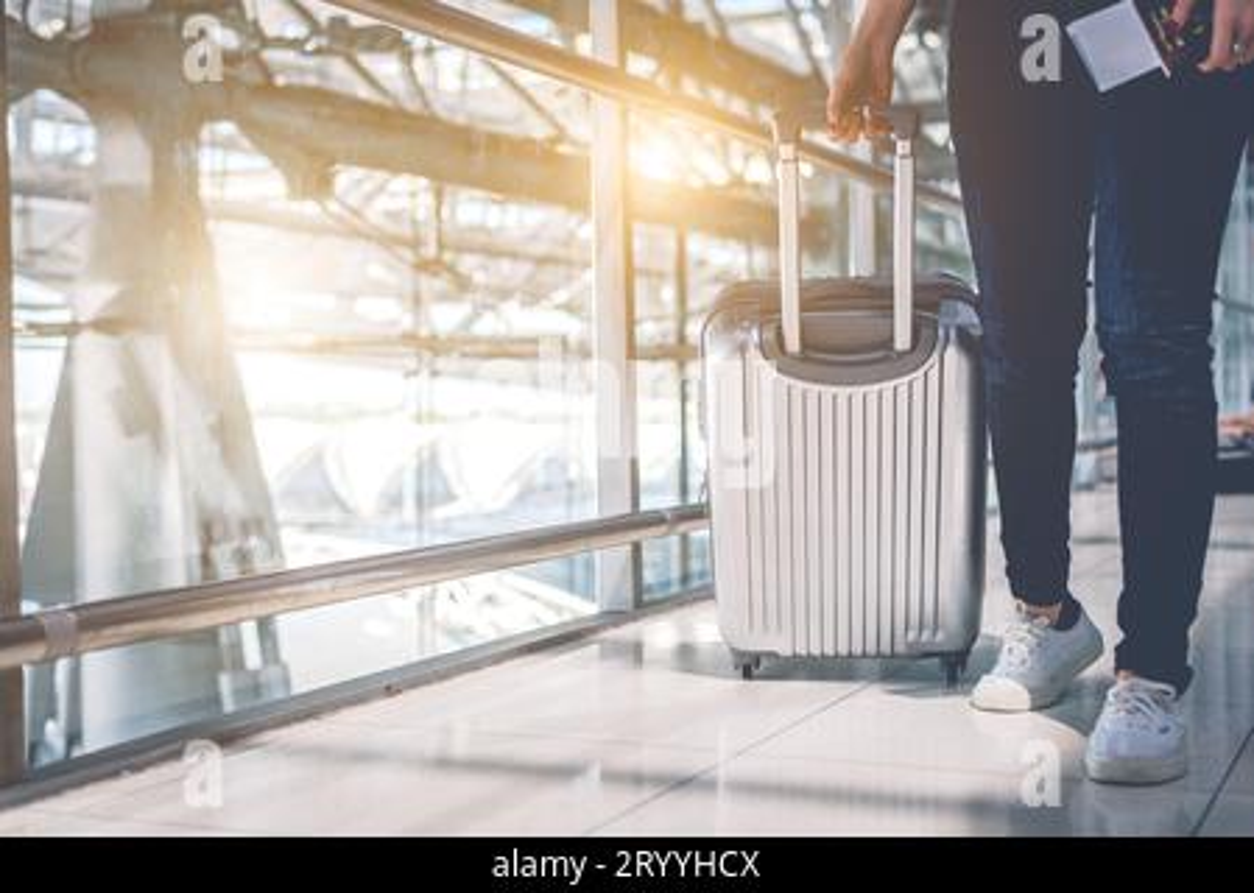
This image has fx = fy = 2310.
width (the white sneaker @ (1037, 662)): 0.1 m.
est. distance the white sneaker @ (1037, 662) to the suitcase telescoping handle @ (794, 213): 0.7 m.
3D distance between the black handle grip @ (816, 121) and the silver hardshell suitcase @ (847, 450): 0.4 m.
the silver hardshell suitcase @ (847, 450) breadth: 0.4 m.
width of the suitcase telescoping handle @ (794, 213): 0.2 m.
